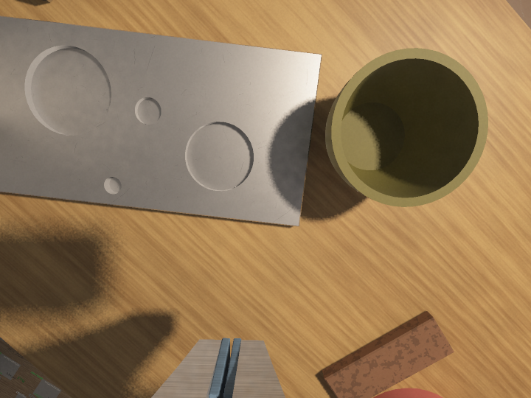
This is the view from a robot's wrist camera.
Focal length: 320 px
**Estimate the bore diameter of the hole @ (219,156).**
1.4 inches

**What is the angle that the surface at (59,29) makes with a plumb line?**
90 degrees

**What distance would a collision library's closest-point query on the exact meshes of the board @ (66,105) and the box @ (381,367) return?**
3.2 inches

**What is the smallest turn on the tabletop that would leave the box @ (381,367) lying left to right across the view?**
32 degrees

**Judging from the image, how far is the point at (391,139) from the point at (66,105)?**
6.6 inches

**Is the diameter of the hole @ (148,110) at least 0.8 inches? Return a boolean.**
False

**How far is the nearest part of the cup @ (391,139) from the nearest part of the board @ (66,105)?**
0.3 inches

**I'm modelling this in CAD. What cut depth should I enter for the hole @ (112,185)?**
0.2 inches

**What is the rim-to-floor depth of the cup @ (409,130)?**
1.8 inches

